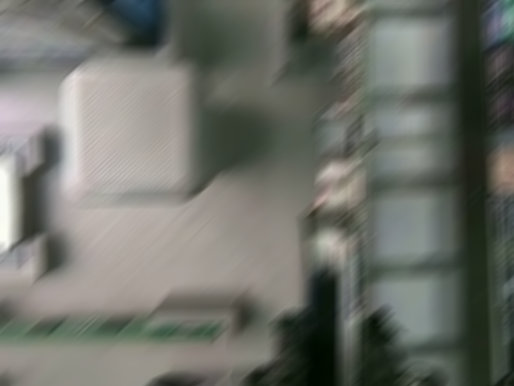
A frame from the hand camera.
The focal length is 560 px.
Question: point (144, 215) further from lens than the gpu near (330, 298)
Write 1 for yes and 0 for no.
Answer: 1

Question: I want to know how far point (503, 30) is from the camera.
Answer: 22.0 centimeters

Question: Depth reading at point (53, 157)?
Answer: 26.4 centimeters

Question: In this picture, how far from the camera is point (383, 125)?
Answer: 26.2 centimeters

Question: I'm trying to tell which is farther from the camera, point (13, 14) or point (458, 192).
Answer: point (458, 192)

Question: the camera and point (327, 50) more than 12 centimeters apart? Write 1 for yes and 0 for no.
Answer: 1

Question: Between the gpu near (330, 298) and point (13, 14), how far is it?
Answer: 12.2 centimeters

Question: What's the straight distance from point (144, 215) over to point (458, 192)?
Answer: 14.3 centimeters

